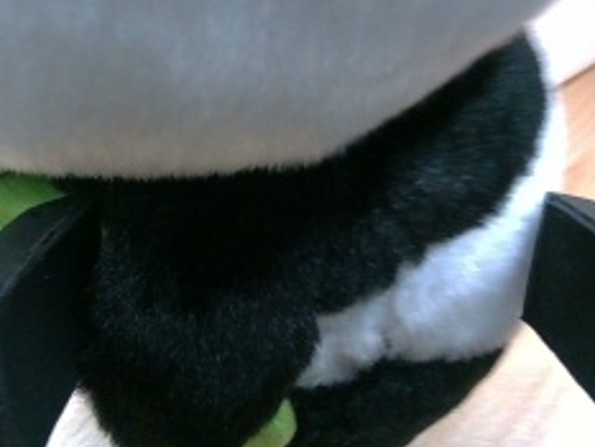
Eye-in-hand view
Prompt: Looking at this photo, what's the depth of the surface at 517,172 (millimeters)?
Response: ~94 millimeters

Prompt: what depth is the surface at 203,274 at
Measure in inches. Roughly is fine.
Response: ~4 inches

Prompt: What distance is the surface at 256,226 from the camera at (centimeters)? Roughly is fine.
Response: ~10 centimeters

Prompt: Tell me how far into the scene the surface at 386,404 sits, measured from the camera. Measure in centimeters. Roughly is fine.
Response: ~9 centimeters

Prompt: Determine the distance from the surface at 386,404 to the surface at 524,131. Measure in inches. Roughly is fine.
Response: ~2 inches

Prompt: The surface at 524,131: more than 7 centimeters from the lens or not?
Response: Yes

